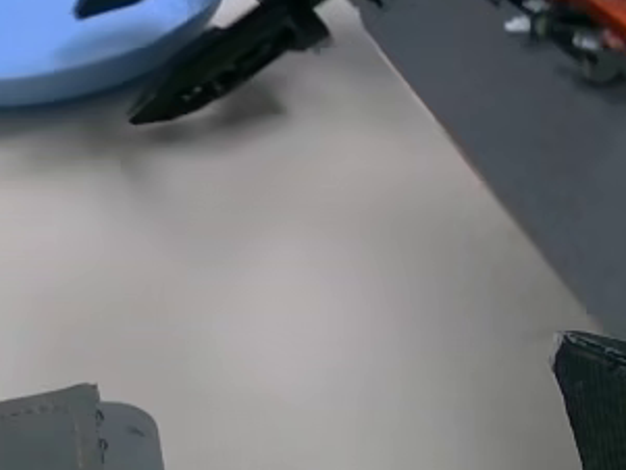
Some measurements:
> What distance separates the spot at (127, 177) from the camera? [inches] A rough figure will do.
12in
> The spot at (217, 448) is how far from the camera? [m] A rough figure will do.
0.22m
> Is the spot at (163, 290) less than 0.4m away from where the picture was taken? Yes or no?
Yes
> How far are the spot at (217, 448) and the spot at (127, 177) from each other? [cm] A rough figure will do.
13cm
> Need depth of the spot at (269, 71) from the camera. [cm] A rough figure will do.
38cm
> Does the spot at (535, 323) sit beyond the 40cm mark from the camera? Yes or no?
No
